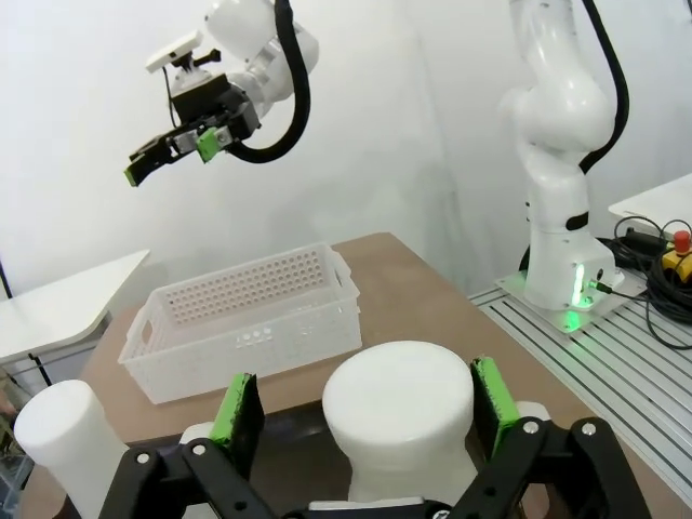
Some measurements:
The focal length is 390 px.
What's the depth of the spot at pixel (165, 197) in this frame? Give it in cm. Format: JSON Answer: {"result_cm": 119.0}
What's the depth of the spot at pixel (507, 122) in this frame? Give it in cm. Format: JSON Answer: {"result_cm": 59.8}
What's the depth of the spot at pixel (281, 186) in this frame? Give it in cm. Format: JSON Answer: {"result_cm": 124.6}
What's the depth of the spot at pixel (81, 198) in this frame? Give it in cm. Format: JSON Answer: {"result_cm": 113.5}
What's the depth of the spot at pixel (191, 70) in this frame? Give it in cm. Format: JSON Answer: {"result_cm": 40.2}
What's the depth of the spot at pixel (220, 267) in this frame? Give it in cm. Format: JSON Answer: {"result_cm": 130.4}
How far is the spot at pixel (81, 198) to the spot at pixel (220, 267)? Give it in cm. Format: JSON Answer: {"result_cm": 56.8}
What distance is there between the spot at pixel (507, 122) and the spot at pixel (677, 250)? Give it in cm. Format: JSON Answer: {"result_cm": 42.4}
